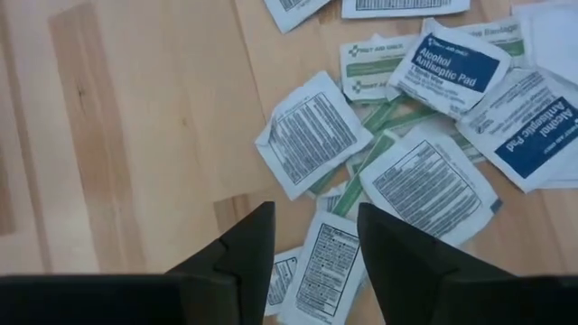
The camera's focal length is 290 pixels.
Is the green-striped packet at pixel (354, 189) found on the right side of the jaws from the camera's view?
Yes.
If the end effector travels 2 cm straight along where it's pointed, does it stop short of the green-striped packet at pixel (354, 189)?
Yes.
